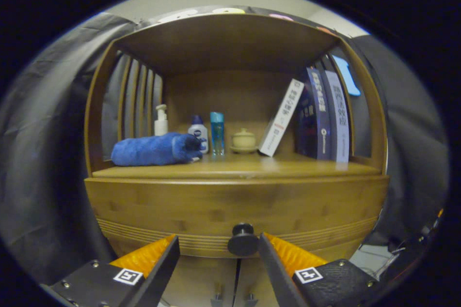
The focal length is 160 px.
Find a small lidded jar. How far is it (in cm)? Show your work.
Pixel: (244, 140)
Edges: (231, 140), (256, 140)
Span in pixels = 256 − 231 = 25 px
Physical span ≈ 7.1 cm
Distance = focal length × physical span / span in pixels = 160 × 7.1 / 25 = 45.4 cm
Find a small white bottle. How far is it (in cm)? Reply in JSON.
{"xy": [197, 131], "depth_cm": 44.8}
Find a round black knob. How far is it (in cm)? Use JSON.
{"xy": [243, 239], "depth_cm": 16.4}
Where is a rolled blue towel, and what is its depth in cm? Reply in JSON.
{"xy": [155, 149], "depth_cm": 25.2}
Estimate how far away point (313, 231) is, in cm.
19.2
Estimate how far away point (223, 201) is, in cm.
18.9
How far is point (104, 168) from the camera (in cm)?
25.2
